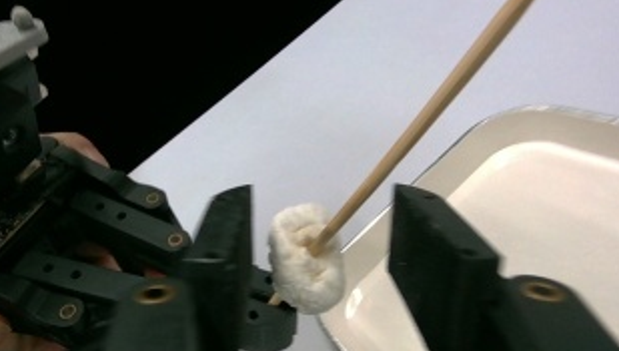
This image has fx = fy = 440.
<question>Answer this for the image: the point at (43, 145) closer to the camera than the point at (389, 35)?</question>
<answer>yes</answer>
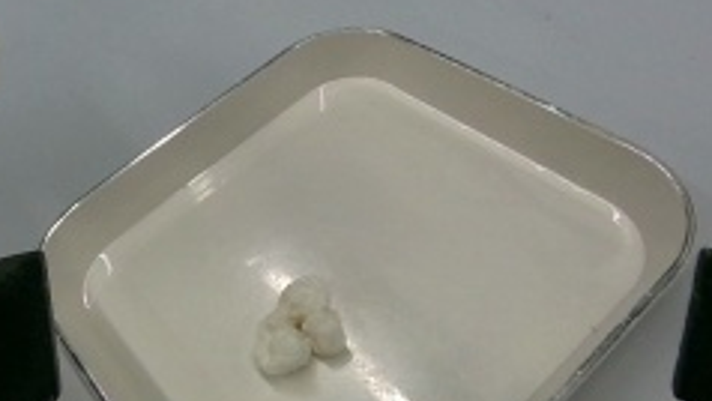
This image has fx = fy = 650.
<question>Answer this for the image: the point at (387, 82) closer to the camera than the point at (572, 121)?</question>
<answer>no</answer>
